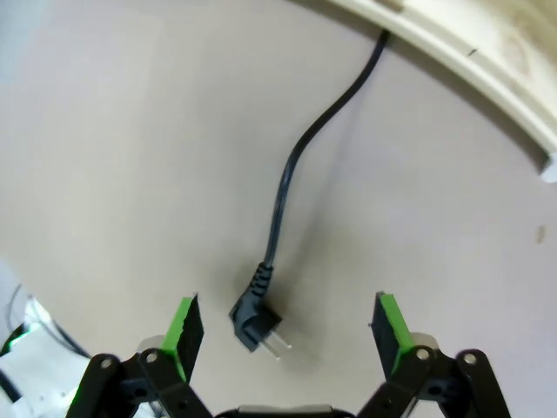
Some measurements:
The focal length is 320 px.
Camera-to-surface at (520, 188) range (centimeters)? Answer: Approx. 21.3 cm
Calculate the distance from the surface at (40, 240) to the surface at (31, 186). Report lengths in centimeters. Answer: Approx. 6.1 cm
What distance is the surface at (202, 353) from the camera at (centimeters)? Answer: Approx. 26.2 cm
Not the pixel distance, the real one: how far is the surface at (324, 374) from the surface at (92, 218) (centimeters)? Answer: Approx. 25.6 cm
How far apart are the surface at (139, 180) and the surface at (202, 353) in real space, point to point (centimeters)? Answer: Approx. 16.3 cm
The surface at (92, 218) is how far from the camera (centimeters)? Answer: Approx. 26.6 cm
